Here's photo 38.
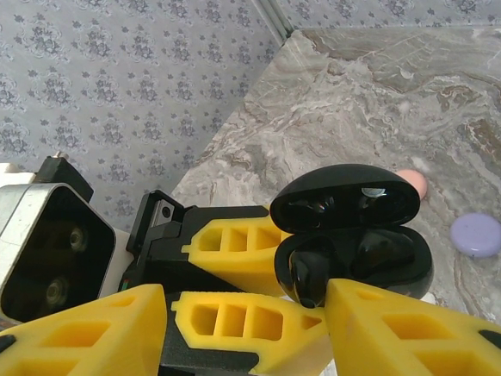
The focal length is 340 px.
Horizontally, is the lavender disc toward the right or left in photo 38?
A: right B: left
A
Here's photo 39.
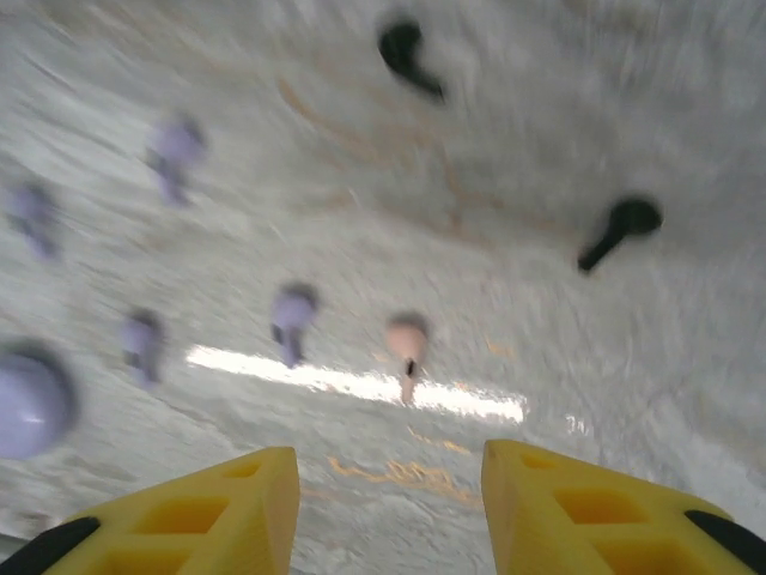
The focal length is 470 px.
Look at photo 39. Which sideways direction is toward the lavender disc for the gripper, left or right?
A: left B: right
A
